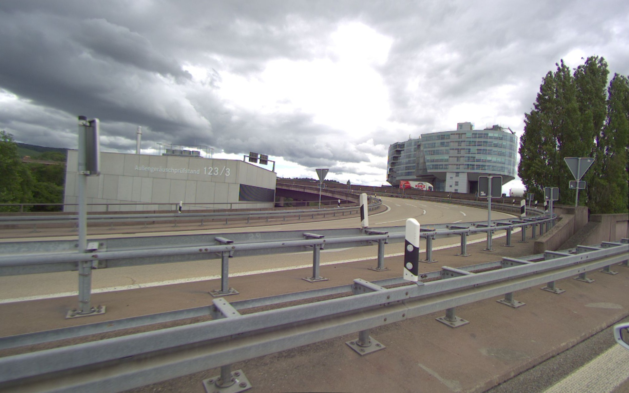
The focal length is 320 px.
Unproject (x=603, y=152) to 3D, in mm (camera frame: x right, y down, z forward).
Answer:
(31261, -4827, 35111)

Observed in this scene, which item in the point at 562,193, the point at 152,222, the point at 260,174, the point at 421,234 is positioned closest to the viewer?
the point at 421,234

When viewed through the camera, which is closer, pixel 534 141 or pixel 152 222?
pixel 152 222

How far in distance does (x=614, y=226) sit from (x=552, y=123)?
86.1 feet

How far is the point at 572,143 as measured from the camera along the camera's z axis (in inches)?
1188

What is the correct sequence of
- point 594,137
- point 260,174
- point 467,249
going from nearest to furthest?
point 467,249
point 594,137
point 260,174

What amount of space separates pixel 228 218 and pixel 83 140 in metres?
15.7

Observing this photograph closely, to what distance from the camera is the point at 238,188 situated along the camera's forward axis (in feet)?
184

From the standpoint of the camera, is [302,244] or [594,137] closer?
[302,244]

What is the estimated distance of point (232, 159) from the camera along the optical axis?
5579cm

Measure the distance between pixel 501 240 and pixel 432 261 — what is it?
4772 millimetres

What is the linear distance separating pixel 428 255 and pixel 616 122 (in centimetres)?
4422

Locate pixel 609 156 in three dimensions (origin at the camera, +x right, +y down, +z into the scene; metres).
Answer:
(31.90, -4.51, 35.22)

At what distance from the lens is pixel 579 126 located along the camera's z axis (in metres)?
31.0

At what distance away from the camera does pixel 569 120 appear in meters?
30.8

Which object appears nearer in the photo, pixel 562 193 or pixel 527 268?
pixel 527 268

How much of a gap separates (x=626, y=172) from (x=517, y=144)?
17.7 m

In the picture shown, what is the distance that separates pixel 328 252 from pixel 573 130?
33.7m

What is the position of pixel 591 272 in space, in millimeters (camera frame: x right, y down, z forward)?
(5370, 1379, 6297)

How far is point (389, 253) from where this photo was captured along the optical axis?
21.9 ft

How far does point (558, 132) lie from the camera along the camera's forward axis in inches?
1264

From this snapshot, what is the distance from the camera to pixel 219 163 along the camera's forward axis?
56.1 meters

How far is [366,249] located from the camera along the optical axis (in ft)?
25.8
